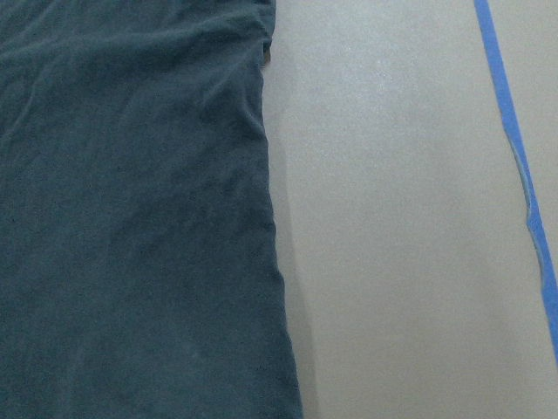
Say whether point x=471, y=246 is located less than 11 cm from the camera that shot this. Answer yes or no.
no

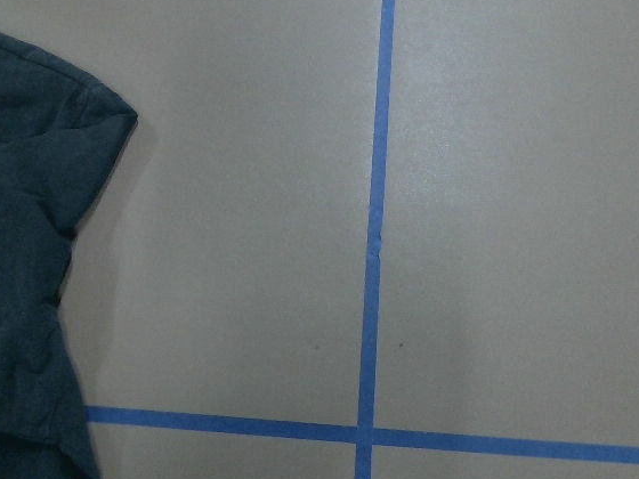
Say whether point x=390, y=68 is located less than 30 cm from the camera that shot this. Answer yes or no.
no

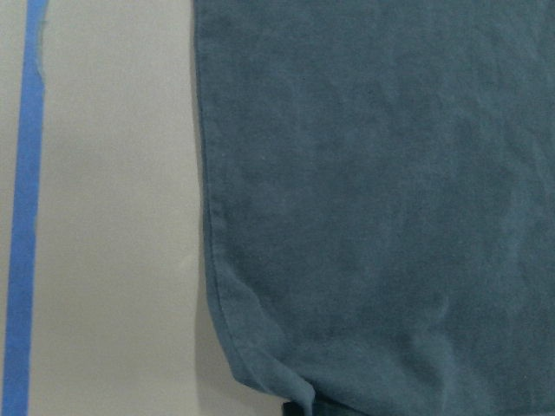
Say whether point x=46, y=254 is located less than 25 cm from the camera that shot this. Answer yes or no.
yes

